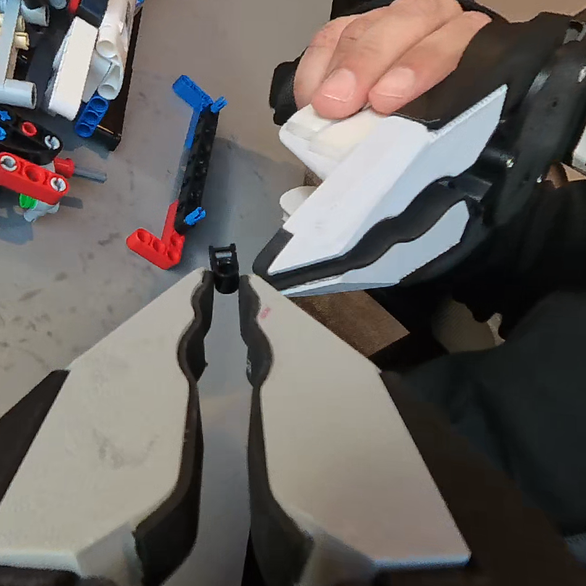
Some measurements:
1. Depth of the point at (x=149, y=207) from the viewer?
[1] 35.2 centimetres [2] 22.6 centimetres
[2]
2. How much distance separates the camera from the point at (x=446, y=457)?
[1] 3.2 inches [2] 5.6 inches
[1]
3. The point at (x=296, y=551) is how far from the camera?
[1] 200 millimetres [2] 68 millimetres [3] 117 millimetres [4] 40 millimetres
[2]
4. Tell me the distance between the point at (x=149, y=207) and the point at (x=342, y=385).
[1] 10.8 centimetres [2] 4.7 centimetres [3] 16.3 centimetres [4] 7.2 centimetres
[3]
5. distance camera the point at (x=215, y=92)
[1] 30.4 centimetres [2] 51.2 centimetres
[1]
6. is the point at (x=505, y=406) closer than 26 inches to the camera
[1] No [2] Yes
[2]
